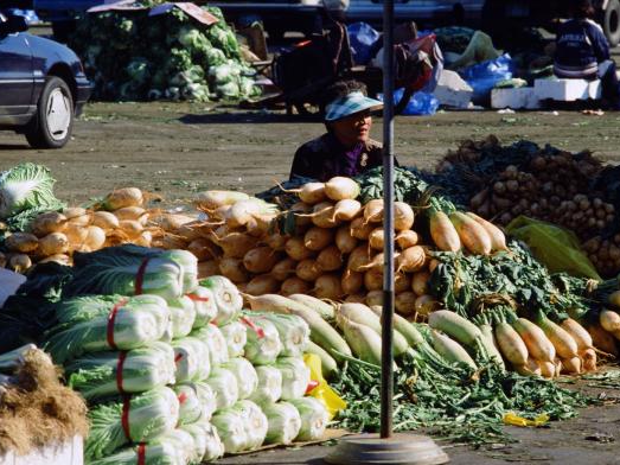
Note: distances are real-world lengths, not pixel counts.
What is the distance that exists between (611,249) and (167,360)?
519 centimetres

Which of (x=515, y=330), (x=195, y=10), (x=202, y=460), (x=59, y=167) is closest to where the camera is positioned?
(x=202, y=460)

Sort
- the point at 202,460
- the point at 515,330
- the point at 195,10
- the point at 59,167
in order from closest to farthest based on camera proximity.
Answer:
1. the point at 202,460
2. the point at 515,330
3. the point at 59,167
4. the point at 195,10

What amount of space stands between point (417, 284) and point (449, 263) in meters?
0.22

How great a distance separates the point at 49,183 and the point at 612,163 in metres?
10.5

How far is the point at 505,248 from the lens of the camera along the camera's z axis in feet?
38.4

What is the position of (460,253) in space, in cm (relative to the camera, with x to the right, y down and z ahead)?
(77, 11, 1138)

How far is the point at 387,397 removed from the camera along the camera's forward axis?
28.0ft

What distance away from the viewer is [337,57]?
2684cm

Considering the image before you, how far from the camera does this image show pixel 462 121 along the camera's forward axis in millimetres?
28744

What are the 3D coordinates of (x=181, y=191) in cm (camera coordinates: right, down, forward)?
(-115, -37, 1989)

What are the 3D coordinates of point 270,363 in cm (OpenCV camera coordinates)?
(-16, 53, 907)

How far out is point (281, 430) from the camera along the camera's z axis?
29.0ft

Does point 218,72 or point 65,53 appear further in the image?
point 218,72

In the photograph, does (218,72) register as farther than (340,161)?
Yes

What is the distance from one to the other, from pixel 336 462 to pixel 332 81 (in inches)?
739

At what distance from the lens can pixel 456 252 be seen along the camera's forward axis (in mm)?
11338

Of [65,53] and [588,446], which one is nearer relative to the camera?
[588,446]

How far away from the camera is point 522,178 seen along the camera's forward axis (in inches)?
519

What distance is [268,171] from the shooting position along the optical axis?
22.1 metres

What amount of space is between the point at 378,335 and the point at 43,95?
14.3 meters

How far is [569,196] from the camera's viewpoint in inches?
525

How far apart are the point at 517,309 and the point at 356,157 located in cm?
199
